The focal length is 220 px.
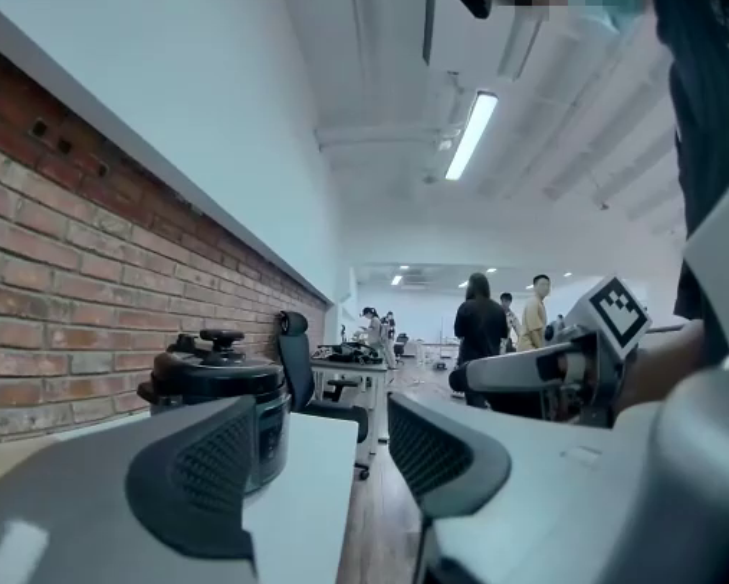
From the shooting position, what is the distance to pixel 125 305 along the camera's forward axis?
0.36m

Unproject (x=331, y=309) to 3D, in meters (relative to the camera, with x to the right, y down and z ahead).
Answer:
(-0.481, 0.267, 3.144)

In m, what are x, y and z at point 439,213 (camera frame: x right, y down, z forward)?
(1.251, -1.273, 3.443)

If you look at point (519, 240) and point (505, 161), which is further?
point (519, 240)

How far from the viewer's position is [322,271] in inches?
87.11

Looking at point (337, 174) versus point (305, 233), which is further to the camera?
point (337, 174)

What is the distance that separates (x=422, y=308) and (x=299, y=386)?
15.833 ft

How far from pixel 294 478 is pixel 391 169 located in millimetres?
3153

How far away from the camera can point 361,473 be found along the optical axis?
1.27 metres

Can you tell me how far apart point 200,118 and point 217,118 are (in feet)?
0.31

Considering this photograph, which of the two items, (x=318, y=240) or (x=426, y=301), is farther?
(x=426, y=301)

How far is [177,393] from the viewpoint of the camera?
0.22 meters

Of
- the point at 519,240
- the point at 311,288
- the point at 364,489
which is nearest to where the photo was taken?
the point at 364,489

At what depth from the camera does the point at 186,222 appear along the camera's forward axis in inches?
22.33

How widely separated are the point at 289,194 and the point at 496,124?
2.55 metres

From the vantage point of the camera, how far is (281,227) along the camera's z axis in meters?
1.11

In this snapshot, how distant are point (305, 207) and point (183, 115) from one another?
1204mm

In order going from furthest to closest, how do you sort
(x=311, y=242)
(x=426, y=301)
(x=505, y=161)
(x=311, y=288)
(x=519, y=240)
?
(x=426, y=301) → (x=519, y=240) → (x=505, y=161) → (x=311, y=288) → (x=311, y=242)

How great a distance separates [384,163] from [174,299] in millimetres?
2812

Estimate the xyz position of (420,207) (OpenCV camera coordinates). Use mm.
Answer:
(947, -1373, 3455)

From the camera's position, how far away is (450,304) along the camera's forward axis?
5.67 m

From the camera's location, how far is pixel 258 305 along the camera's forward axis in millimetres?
1124

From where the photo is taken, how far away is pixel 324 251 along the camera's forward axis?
2.27 metres
